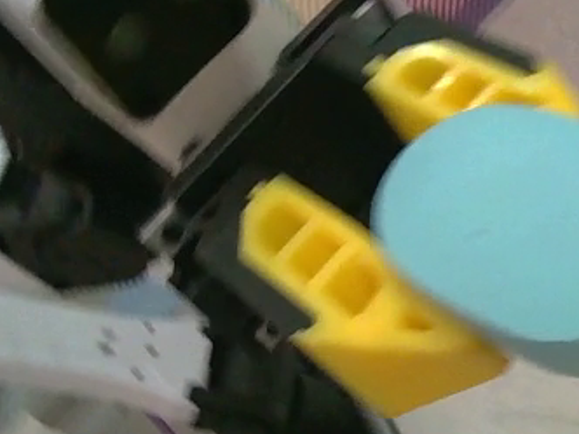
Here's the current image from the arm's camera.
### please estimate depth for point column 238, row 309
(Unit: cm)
The depth is 17.6cm.

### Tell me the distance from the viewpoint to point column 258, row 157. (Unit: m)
Looks like 0.176m.

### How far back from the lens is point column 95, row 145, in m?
About 0.241m.

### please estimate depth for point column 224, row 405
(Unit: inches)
Approximately 18.4in.

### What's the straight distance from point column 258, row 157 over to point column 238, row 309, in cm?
Roughly 3.9cm in a straight line.

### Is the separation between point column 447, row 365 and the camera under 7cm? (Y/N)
N

